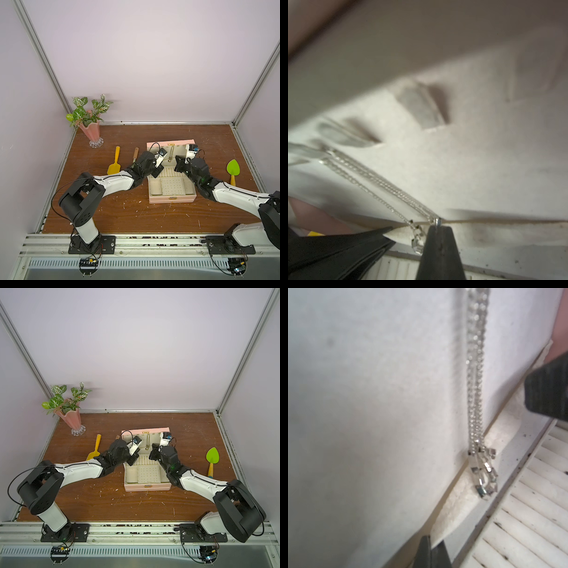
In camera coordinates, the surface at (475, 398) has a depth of 2.9 in.
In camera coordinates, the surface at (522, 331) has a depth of 3.7 in.
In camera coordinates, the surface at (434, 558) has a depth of 2.8 in.
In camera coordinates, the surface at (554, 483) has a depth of 7.3 in.
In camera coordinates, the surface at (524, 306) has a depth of 3.3 in.
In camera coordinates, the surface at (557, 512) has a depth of 6.7 in.
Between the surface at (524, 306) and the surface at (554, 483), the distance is 7.0 in.
